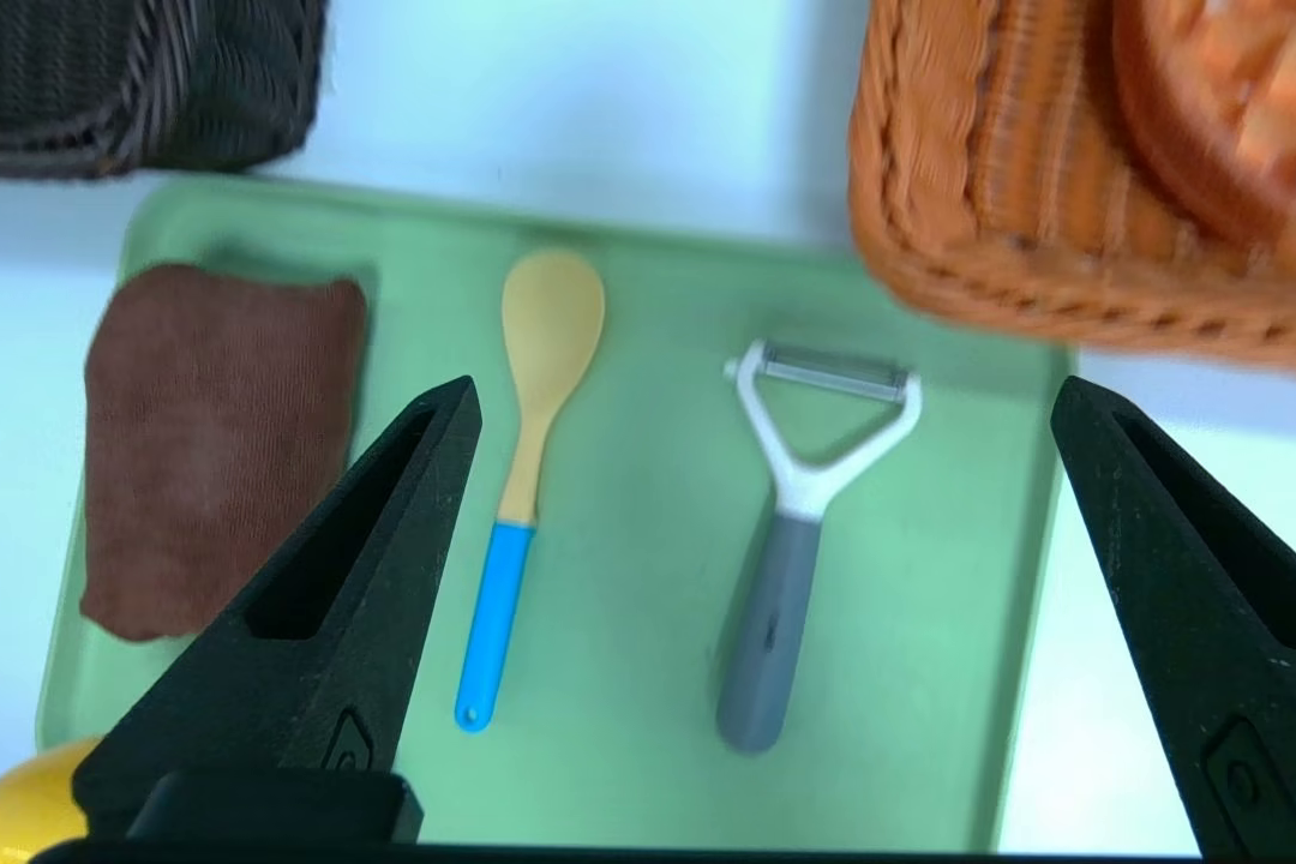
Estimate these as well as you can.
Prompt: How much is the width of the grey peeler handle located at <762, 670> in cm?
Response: 2.1 cm or so.

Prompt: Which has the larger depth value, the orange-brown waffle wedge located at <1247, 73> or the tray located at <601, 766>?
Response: The tray is more distant.

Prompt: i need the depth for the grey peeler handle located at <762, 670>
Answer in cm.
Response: 27.1 cm, roughly.

